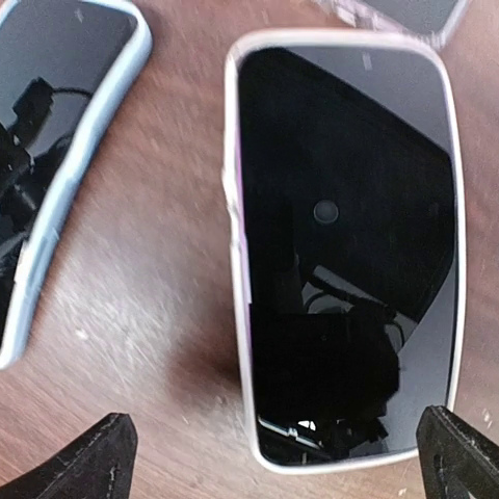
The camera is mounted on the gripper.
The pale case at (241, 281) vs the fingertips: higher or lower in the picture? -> higher
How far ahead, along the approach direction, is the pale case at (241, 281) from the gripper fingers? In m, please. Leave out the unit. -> 0.039
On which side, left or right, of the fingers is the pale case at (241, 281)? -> left
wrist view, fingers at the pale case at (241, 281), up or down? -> up
